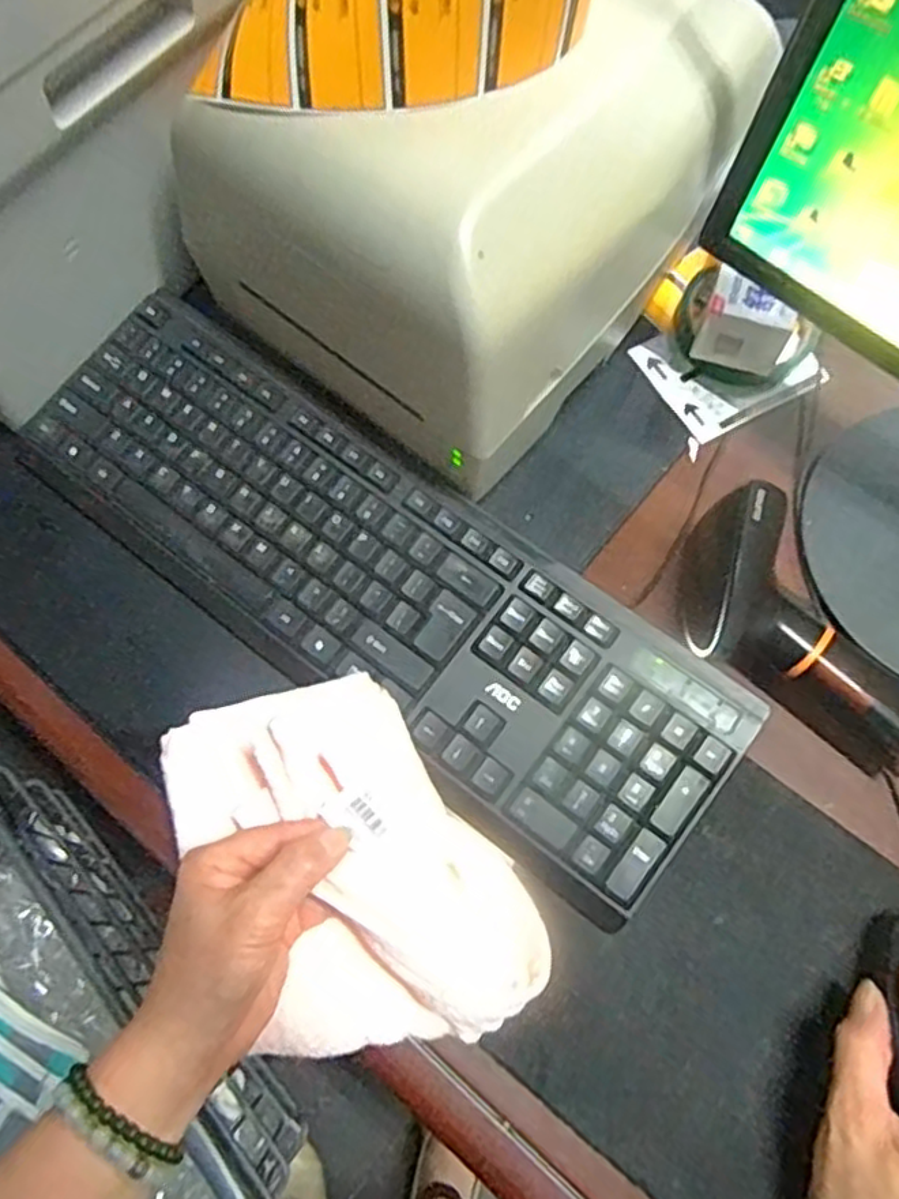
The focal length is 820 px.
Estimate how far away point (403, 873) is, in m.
0.35
